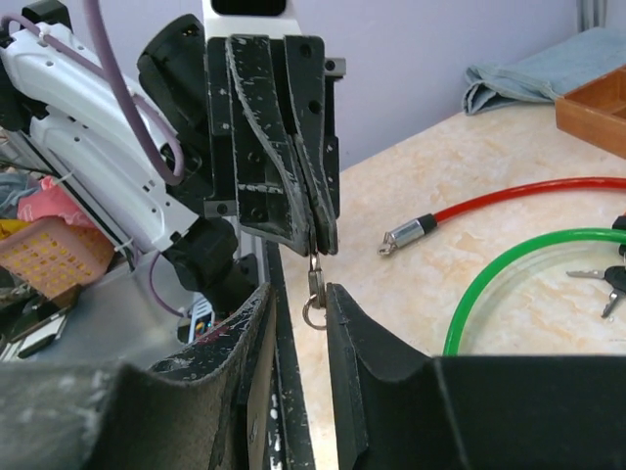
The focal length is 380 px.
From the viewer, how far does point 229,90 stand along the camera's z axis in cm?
19.9

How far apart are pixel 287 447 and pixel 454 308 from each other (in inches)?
8.71

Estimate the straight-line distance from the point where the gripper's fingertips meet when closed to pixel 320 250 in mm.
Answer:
17

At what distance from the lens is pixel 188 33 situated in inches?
10.19

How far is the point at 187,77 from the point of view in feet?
0.865

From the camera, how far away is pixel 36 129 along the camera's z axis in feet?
1.344

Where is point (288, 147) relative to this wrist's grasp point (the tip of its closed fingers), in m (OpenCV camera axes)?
(-0.007, -0.060, 0.021)

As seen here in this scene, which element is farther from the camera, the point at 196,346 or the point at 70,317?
the point at 70,317

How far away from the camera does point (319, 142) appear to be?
17.6cm

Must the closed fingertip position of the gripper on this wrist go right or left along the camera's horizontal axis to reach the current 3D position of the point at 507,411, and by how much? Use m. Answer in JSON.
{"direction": "right", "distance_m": 0.020}

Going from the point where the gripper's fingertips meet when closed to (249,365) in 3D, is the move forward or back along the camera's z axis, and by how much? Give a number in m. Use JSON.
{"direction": "back", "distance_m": 0.068}

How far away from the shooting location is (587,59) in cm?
61.1

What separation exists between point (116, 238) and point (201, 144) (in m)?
0.590

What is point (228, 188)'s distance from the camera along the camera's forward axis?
0.223m

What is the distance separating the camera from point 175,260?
18.67 inches

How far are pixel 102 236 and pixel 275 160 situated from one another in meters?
0.804

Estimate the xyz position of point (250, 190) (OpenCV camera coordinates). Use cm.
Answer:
(-3.3, -2.5, 20.4)

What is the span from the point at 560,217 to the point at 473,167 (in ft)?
0.549

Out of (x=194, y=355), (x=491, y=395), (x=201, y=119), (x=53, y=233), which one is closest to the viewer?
(x=491, y=395)

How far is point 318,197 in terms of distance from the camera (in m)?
0.156

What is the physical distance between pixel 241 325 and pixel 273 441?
336 mm

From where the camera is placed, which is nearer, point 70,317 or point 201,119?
point 201,119

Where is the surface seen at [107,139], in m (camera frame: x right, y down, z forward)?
(-0.222, -0.106, 0.410)

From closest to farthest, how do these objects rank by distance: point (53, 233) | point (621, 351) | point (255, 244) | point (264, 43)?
1. point (264, 43)
2. point (621, 351)
3. point (255, 244)
4. point (53, 233)

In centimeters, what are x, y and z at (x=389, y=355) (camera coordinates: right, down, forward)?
(1.6, 2.4, 7.8)

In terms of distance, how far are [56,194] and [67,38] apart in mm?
480
